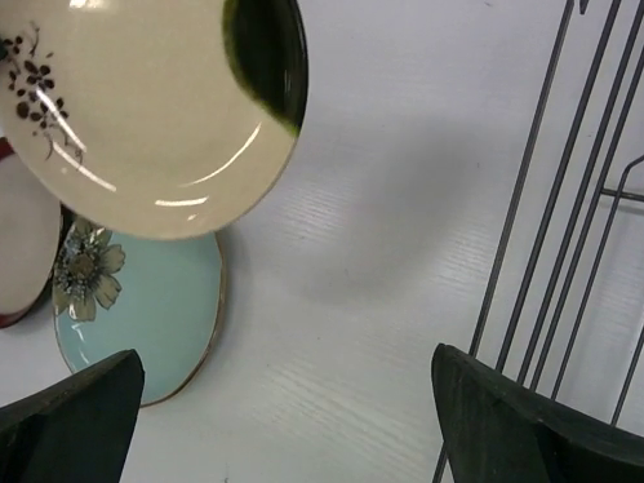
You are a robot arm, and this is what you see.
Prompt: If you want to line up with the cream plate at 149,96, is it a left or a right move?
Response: left

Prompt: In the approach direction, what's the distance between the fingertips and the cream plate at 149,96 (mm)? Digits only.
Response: 135

